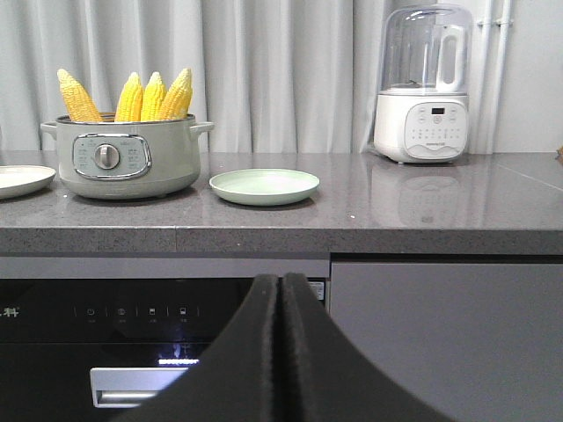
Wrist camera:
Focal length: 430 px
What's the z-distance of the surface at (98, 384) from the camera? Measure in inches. 28.1 inches.
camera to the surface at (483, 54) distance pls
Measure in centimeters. 116.5 centimeters.
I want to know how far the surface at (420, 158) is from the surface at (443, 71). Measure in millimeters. 214 millimeters.
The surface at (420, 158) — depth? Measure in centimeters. 103.6 centimeters.
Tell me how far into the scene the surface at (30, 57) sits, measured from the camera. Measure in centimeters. 120.2 centimeters.
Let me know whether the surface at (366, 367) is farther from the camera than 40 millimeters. Yep.
